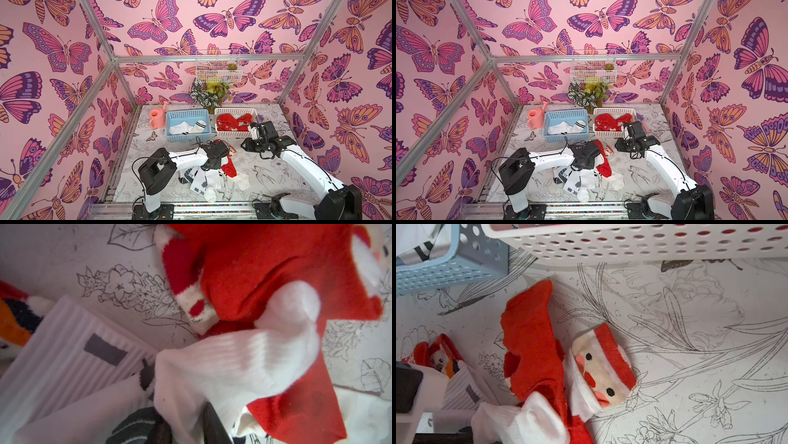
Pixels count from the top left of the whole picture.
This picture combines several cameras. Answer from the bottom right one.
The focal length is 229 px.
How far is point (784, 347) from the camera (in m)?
0.185
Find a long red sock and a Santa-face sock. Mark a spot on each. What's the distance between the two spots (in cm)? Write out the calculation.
Long red sock: at (533, 343), depth: about 22.2 cm
Santa-face sock: at (604, 371), depth: about 21.5 cm
Gap in the image plane: about 7.2 cm
Depth gap = 22.2 - 21.5 = 0.7 cm
Straight-line distance = sqrt(gap in the image plane^2 + depth gap^2) = sqrt(7.2^2 + 0.7^2) = 7.2 cm
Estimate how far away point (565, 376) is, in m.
0.234
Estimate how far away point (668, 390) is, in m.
0.218
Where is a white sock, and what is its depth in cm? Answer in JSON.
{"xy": [530, 428], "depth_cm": 22.2}
